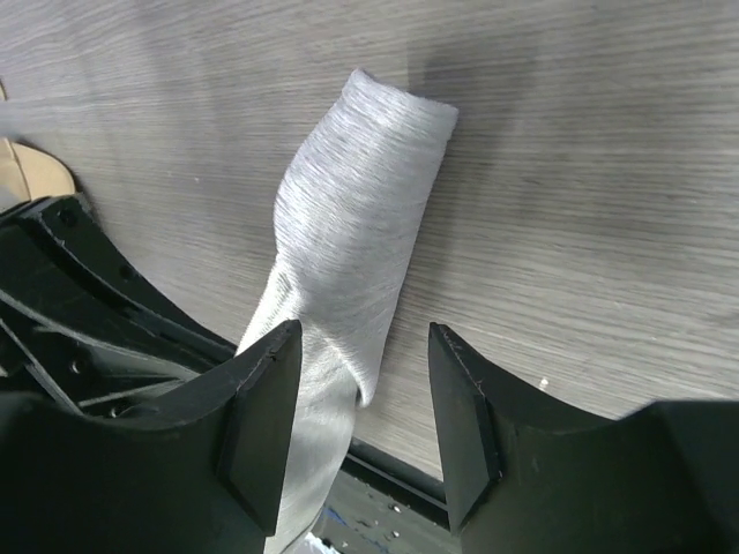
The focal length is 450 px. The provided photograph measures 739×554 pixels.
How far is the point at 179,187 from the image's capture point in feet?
1.075

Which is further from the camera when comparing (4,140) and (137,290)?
(4,140)

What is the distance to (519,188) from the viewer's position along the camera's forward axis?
17.8 cm

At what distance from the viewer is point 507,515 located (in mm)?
68

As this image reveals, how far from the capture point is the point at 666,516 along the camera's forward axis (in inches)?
1.38

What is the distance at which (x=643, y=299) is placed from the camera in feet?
0.542

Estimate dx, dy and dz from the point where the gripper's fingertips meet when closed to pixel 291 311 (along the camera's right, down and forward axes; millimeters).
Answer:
(-27, -5, 20)

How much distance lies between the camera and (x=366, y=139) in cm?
14.5

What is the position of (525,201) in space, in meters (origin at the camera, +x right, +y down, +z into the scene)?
(0.061, -0.030, 0.178)

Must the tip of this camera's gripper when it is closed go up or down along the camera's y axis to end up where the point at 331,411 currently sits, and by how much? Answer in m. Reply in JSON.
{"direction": "down", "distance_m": 0.044}

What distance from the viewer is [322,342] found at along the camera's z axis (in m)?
0.178

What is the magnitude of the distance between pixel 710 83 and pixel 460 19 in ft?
0.277

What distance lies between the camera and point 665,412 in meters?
0.035

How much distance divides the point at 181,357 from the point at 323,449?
3.17 inches

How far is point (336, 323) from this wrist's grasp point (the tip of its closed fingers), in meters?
0.028

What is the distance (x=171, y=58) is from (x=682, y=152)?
276mm

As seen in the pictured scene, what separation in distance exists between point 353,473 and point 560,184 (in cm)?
26.4

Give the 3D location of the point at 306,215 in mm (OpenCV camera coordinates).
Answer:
(-22, -21, 157)

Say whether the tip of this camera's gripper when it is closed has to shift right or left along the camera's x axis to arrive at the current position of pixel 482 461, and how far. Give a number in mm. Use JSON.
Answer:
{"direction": "right", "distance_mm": 21}

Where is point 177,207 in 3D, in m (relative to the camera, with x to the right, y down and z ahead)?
(-0.146, -0.052, 0.340)

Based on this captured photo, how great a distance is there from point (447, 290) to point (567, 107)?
9.6 centimetres

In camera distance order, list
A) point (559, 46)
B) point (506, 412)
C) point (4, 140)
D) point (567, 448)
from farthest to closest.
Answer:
1. point (4, 140)
2. point (559, 46)
3. point (506, 412)
4. point (567, 448)

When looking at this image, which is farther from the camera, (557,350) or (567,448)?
(557,350)

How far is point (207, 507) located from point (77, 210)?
0.172 m

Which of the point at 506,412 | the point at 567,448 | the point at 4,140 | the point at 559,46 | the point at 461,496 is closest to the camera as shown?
the point at 567,448

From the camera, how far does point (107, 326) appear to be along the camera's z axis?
0.180 meters

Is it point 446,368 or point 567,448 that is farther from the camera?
point 446,368
